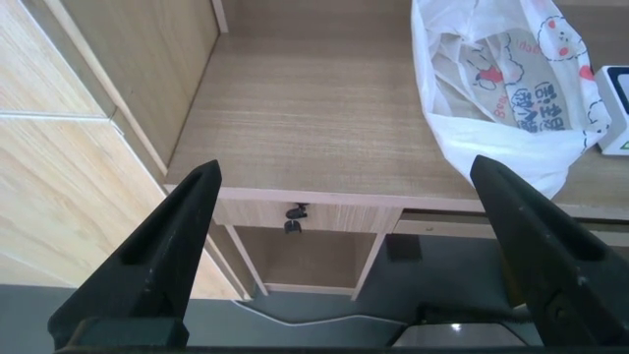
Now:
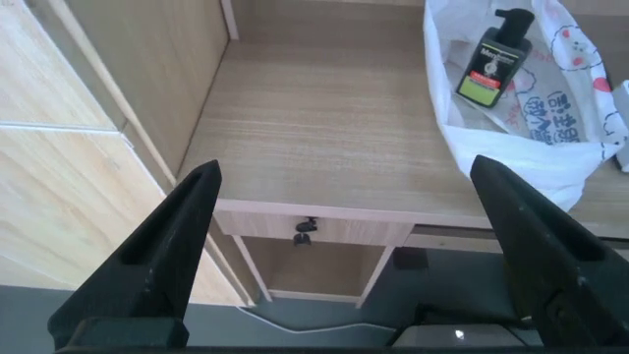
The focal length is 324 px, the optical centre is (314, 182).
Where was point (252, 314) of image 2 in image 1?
[248, 308]
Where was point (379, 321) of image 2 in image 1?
[374, 313]
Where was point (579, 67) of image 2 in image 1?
[565, 57]
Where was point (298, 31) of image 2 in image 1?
[289, 24]
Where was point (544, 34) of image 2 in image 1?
[531, 26]
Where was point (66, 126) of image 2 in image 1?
[56, 114]
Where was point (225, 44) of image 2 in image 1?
[215, 38]
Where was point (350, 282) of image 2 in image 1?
[344, 274]
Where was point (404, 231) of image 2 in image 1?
[393, 216]
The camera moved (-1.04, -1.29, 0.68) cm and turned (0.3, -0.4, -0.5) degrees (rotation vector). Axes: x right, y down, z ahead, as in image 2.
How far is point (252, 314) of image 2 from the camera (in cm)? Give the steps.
Match in image 1: (248, 308)
Lens distortion: small
Without the rotation = (248, 308) rotated by (-0.3, 0.4, 0.5) degrees = (249, 309)
Disparity in y = 309 - 314 = -5 px, too small to triangulate
Estimated depth ~ 96.1 cm
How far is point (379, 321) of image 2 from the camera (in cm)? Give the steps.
Match in image 1: (374, 313)
Lens distortion: small
Without the rotation = (374, 313) rotated by (-0.3, 0.4, 0.5) degrees = (375, 316)
Disparity in y = 316 - 321 = -5 px, too small to triangulate
Estimated depth ~ 95.0 cm
